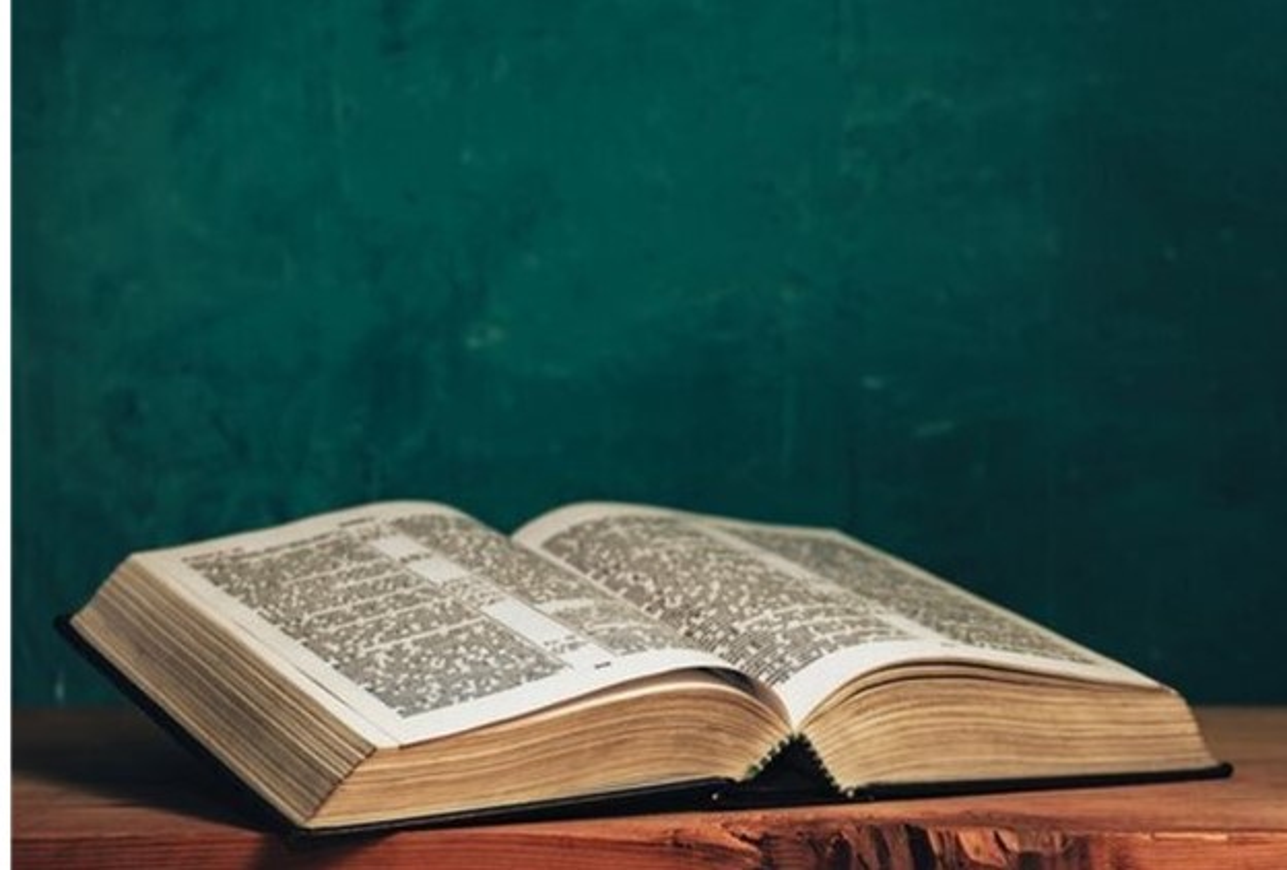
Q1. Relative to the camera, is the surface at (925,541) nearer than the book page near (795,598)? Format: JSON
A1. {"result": false}

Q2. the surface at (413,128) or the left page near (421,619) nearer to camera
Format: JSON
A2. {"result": "left page near (421,619)"}

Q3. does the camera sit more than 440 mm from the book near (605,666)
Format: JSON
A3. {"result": true}

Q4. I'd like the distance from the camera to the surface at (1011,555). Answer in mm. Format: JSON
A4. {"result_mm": 1353}

